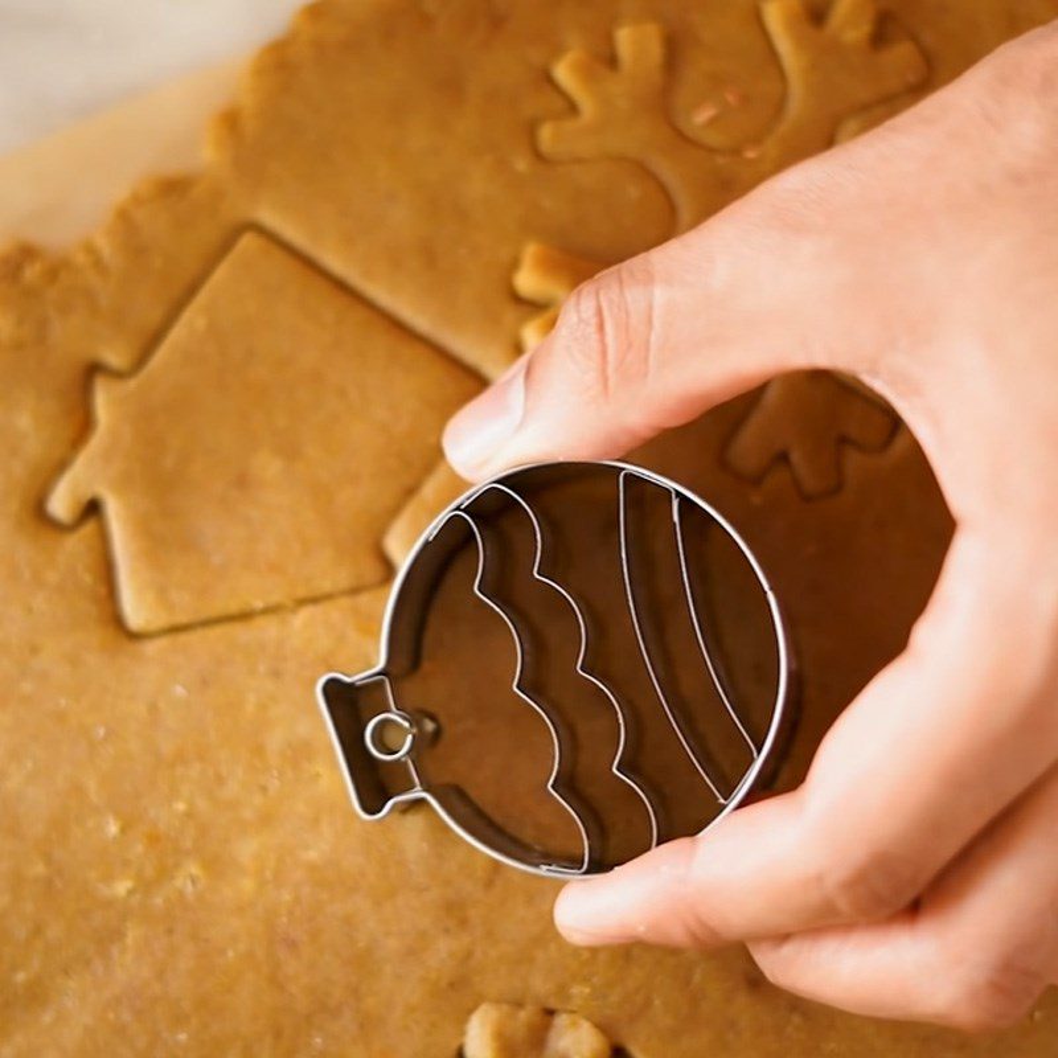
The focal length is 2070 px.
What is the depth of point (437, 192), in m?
0.322
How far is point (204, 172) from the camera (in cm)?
32.8
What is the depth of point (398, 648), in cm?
30.2
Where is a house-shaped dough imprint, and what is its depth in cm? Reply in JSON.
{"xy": [258, 446], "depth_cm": 31.3}
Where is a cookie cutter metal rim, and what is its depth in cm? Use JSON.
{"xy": [407, 745], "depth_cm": 29.7}
